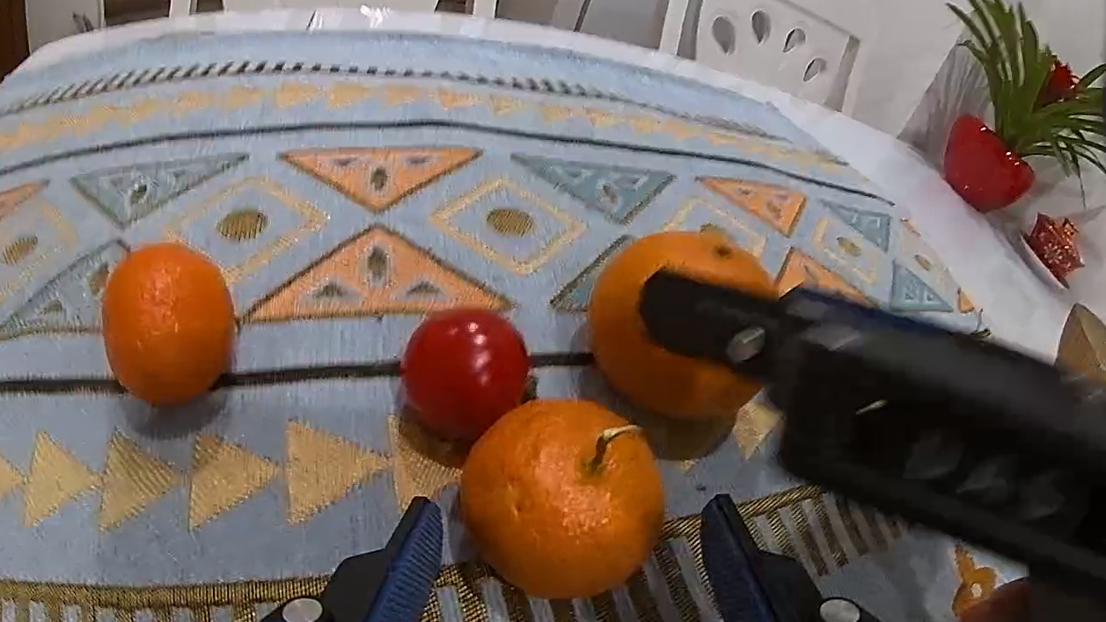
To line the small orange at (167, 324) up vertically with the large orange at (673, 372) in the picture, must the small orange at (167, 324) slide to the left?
no
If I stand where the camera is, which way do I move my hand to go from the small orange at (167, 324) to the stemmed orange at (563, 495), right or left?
right
